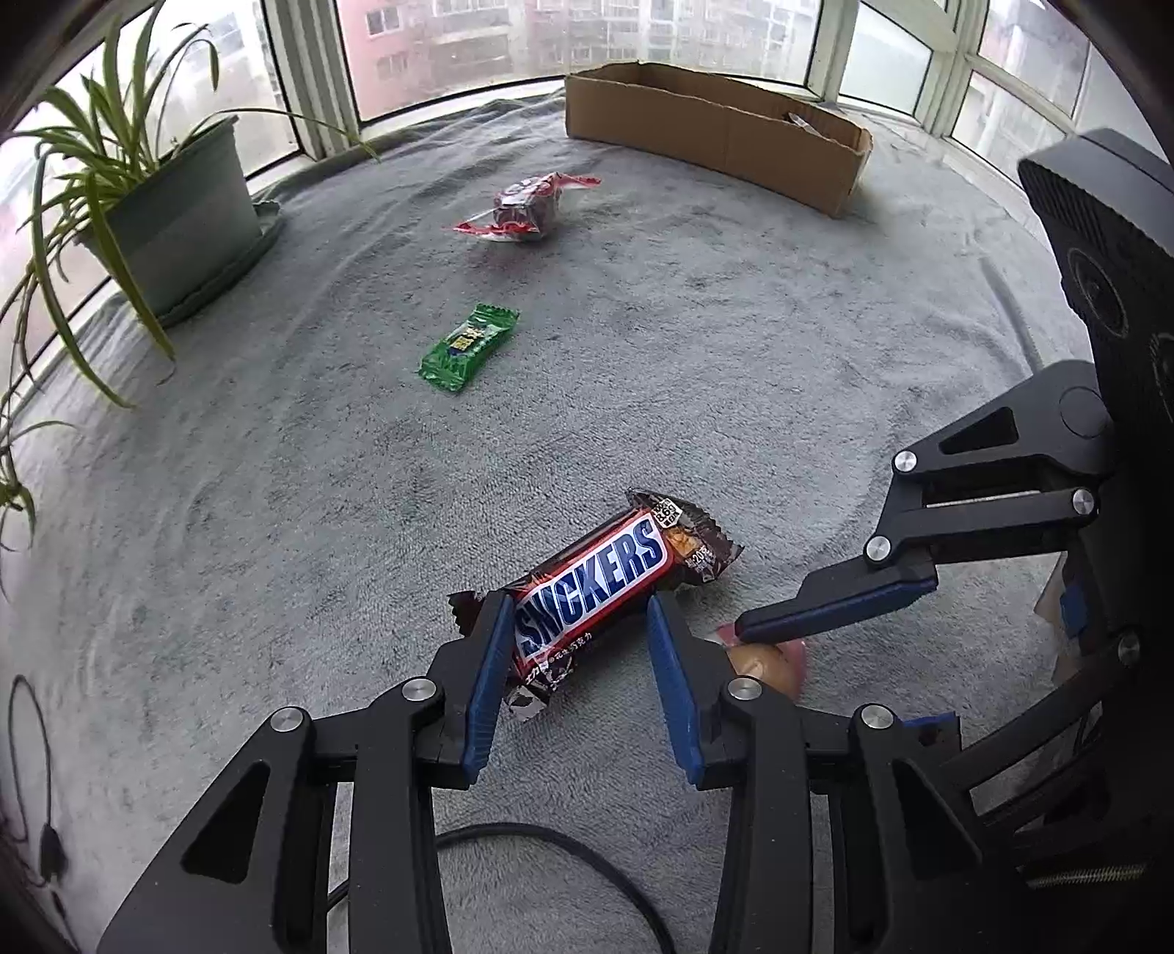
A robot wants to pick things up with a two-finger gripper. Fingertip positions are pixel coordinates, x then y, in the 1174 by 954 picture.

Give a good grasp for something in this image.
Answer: [[461, 256], [577, 204]]

